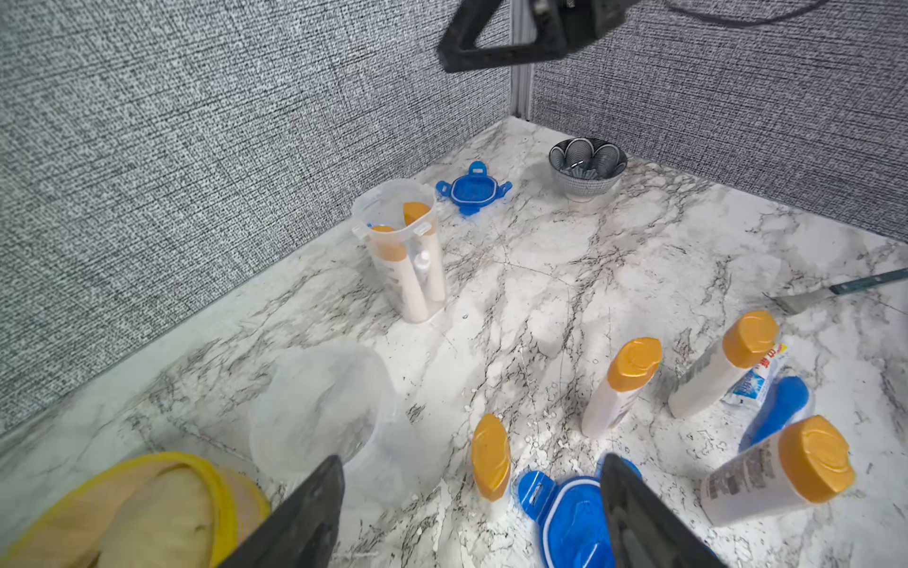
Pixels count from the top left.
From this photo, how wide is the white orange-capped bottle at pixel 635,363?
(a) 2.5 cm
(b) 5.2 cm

a

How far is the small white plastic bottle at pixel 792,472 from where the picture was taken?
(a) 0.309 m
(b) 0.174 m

b

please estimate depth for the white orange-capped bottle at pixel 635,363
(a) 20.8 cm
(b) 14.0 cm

a

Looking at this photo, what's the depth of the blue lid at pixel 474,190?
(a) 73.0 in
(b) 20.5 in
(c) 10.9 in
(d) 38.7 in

b

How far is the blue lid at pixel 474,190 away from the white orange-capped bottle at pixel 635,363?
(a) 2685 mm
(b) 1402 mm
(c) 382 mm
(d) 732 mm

c

